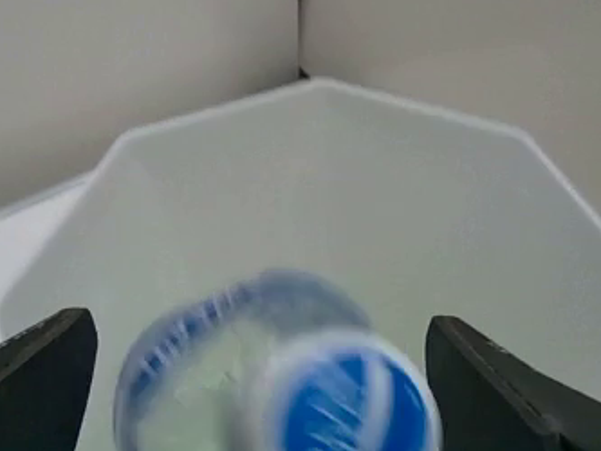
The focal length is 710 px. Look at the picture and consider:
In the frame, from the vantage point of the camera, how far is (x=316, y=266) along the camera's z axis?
0.382 metres

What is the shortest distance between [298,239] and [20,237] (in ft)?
1.121

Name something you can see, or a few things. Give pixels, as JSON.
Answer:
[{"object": "blue-labelled bottle", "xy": [289, 437]}]

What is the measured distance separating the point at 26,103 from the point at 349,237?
14.25 inches

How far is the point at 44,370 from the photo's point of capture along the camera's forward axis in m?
0.120

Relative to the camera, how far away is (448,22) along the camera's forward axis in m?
0.506

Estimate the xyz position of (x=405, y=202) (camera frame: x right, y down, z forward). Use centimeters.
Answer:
(4.7, -1.0, 32.4)

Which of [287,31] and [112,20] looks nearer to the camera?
[112,20]

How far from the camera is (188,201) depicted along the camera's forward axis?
0.352 metres

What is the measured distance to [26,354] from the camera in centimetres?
11.4

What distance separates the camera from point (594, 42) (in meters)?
0.407

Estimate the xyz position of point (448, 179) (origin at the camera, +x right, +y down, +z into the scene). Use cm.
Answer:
(6.3, -2.0, 30.6)

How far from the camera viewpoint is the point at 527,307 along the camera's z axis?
319 mm

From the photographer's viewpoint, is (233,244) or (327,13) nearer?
(233,244)

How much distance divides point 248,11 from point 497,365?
61.3 centimetres

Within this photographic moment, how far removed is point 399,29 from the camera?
0.570 meters

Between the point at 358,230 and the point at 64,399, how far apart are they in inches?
9.28

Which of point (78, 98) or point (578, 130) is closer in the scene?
point (578, 130)
